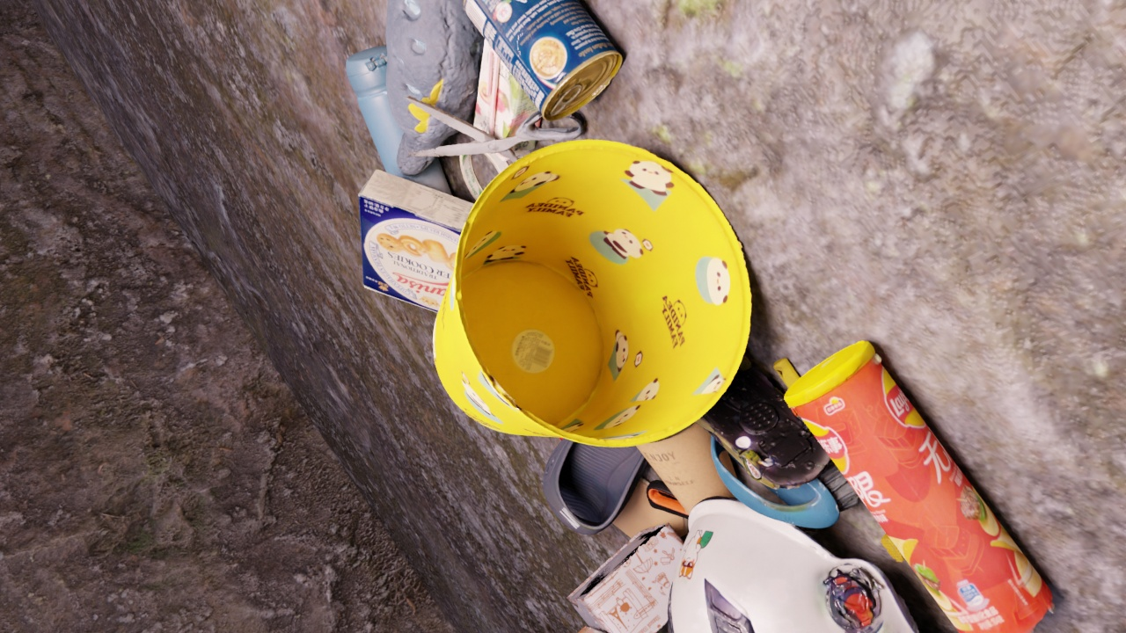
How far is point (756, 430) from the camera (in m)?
0.639
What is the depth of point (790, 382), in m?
0.646
